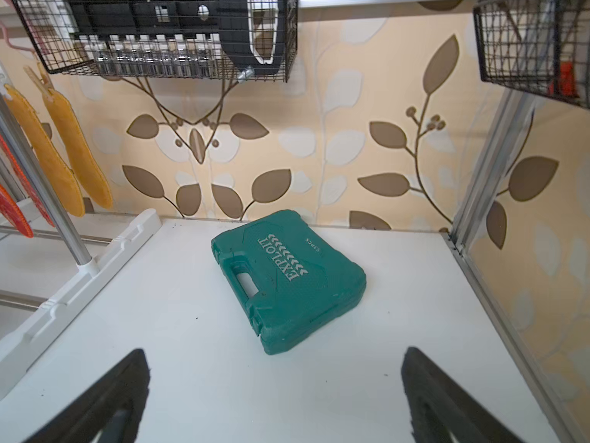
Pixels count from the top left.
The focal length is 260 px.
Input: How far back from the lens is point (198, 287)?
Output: It's about 0.473 m away.
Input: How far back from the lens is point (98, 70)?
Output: It's about 0.350 m away.
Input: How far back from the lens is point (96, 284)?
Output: It's about 0.451 m away.
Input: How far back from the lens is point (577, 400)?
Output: It's about 0.356 m away.
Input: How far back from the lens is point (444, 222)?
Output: It's about 0.586 m away.
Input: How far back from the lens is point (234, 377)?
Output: It's about 0.347 m away.
